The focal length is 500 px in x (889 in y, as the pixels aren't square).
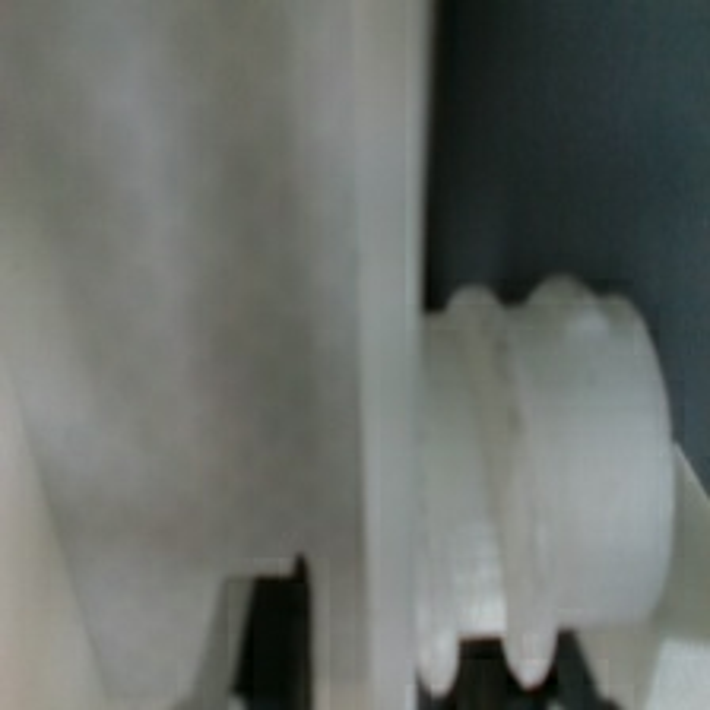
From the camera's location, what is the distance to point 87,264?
0.092 m

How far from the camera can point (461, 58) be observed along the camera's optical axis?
0.275 feet

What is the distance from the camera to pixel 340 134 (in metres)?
0.087

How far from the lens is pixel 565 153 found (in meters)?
0.089

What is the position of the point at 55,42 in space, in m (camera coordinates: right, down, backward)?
(-0.049, -0.028, -0.081)

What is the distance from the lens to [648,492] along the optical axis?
0.098 metres

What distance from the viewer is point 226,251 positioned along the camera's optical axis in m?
0.092

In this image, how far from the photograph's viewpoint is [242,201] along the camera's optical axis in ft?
0.293

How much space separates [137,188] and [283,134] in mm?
26

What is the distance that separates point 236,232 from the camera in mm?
91

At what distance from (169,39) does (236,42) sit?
1.1cm

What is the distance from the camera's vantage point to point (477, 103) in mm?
86

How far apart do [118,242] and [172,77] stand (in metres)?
0.021

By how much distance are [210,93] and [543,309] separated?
0.064 m

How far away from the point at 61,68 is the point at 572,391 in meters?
0.096

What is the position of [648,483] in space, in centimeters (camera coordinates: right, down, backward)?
(5.6, 1.5, -9.8)

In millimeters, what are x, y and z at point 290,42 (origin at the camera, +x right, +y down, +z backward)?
(-11, -28, -82)
